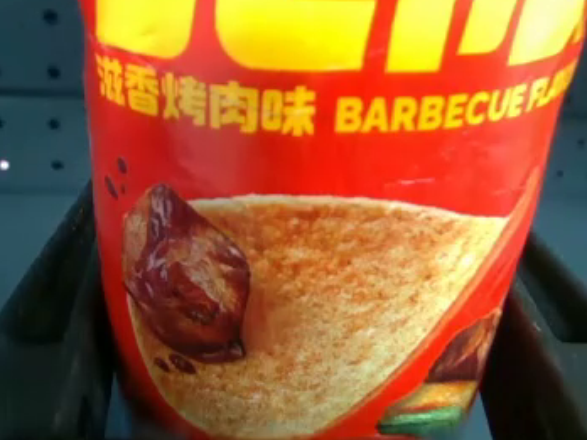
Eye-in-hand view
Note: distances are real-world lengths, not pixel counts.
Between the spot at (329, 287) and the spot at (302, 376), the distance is 15 mm.
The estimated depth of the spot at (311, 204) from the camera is 63 mm.
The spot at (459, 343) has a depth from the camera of 82 mm.
